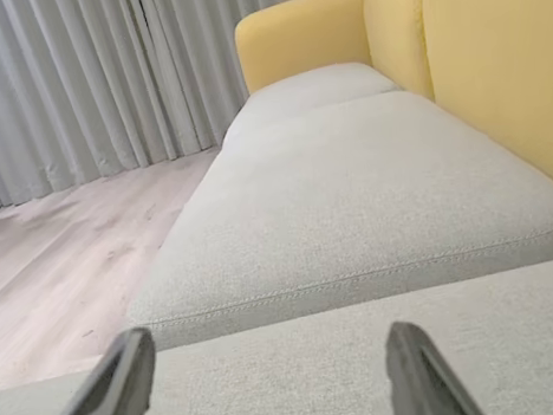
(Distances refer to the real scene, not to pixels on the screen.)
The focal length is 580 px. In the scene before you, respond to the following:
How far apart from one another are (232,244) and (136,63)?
3.15m

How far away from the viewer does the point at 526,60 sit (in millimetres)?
843

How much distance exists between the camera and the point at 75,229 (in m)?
2.67

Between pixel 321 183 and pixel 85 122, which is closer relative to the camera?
pixel 321 183

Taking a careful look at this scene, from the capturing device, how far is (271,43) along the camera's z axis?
9.096 feet

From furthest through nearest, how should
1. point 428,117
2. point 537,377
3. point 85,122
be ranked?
point 85,122 > point 428,117 > point 537,377

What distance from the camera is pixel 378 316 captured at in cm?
45.0

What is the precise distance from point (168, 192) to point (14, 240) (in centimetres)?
79.9

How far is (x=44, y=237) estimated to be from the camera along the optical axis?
2712mm

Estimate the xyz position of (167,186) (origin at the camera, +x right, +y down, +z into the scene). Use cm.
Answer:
(-55.9, -10.3, 302.6)

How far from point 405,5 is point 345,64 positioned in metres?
0.94

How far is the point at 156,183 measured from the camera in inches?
122.10

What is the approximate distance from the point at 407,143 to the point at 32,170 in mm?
3378

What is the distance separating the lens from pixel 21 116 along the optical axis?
3.75 metres

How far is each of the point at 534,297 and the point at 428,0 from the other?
3.933ft

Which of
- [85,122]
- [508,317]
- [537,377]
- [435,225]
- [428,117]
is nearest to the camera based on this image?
[537,377]

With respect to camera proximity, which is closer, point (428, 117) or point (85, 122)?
point (428, 117)

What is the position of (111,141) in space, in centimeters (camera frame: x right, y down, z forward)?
(-104.4, -41.0, 377.6)

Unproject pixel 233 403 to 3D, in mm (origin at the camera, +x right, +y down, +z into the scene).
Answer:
(-28, 127, 363)

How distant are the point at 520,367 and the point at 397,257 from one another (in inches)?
12.33

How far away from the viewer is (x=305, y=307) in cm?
64.3

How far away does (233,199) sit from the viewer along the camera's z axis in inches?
36.12
